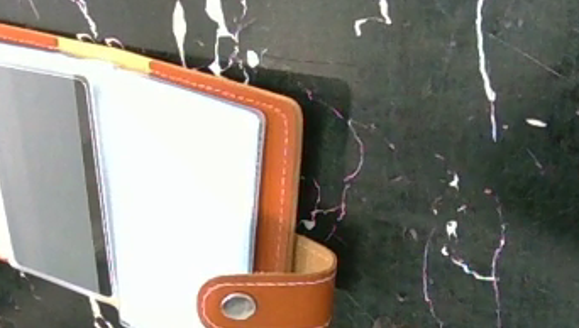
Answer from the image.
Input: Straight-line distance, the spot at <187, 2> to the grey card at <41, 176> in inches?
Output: 3.6 in
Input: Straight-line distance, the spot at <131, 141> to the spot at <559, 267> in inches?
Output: 5.2 in
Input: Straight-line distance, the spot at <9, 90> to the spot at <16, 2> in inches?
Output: 1.2 in
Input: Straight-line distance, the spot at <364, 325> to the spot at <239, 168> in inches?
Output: 2.5 in
